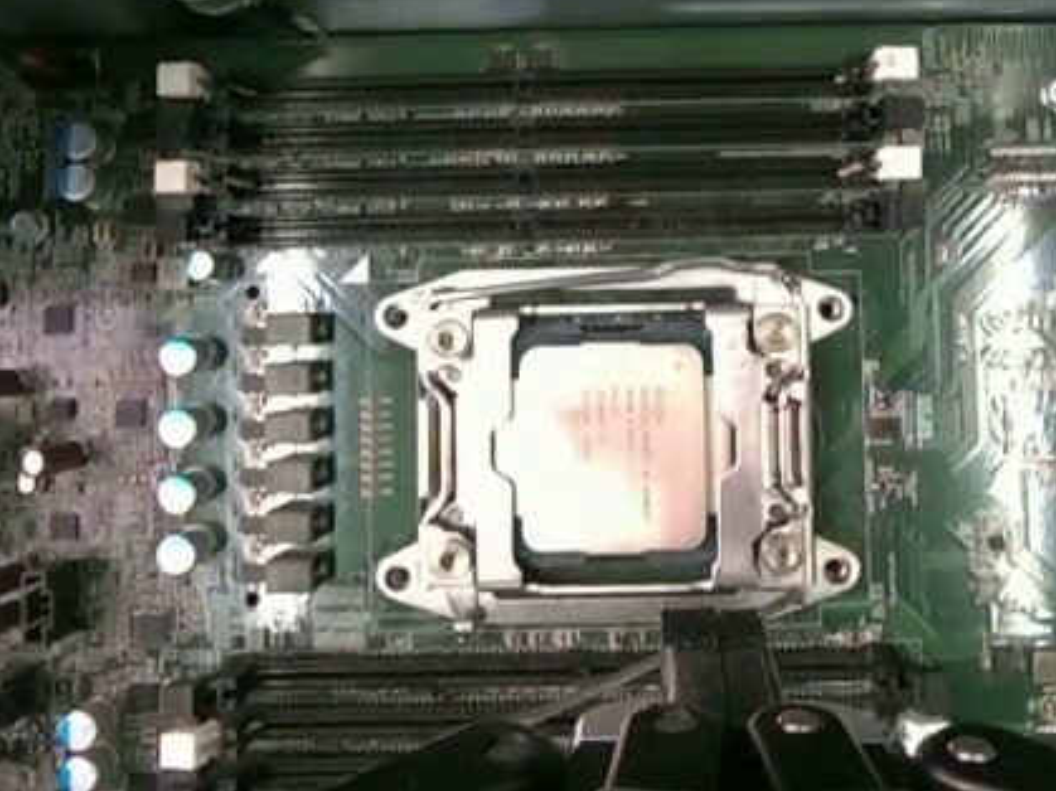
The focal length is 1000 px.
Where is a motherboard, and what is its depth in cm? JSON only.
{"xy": [321, 389], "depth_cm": 21.4}
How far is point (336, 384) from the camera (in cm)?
21.6
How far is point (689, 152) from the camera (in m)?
0.22
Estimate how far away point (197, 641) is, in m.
0.21
